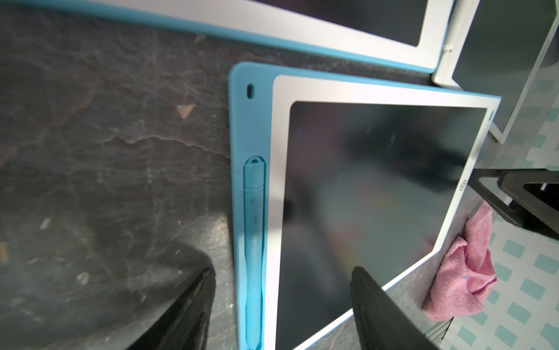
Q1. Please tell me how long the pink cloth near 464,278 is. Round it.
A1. 16 centimeters

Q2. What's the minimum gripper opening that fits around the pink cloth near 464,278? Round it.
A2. 8 centimeters

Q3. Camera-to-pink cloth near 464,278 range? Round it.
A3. 29 centimeters

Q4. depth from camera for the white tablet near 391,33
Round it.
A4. 10 centimeters

